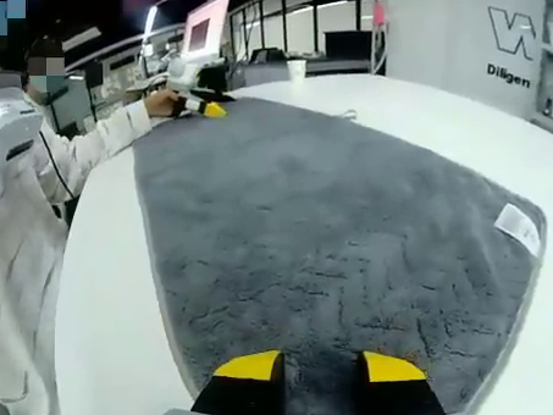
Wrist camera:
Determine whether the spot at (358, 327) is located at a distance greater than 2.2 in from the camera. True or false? True.
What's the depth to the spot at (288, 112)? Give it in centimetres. 48.6 cm.
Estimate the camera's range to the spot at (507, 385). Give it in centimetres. 6.9 cm.
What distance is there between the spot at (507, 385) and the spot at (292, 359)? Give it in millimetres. 122 mm.
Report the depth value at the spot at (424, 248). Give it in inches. 6.3 in.
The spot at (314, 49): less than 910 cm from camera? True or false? True.
